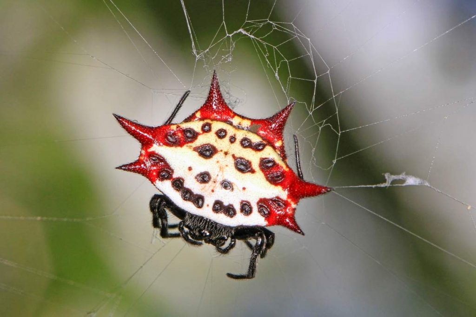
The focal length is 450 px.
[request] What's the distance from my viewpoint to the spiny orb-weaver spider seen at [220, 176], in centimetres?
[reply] 2.5
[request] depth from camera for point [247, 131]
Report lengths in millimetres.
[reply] 25
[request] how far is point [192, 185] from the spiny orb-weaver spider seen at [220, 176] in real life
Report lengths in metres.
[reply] 0.002
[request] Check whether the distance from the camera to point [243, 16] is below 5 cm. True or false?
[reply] true
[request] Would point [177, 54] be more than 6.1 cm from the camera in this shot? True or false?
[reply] false
